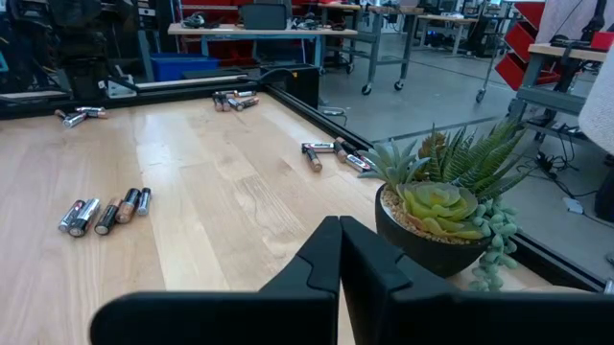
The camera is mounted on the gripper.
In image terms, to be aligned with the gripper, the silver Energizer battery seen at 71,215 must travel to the right.
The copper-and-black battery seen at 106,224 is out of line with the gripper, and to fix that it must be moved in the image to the right.
